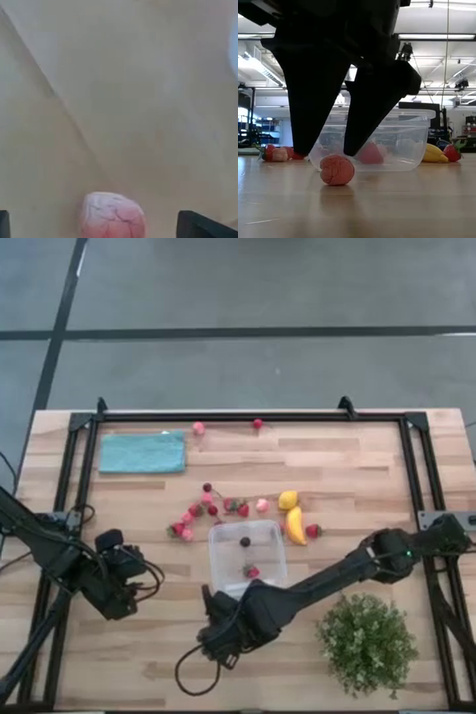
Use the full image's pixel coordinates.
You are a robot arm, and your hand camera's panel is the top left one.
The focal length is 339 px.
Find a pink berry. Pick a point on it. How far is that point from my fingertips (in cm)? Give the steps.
Where the fingertips would meet: at (103, 226), depth ≈ 10.9 cm
Pink berry: at (111, 229), depth ≈ 11.3 cm
Ahead = object depth − fingertip depth = 11.3 − 10.9 = 0.4 cm
Right of the fingertips ≈ 0.3 cm
Down from the fingertips ≈ 0.2 cm
Total distance = √(ahead² + right² + down²) = √(0.4² + 0.3² + 0.2²) = 0.5 cm
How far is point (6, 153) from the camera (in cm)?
13.2
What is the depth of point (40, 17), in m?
0.13
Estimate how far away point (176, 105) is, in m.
0.13
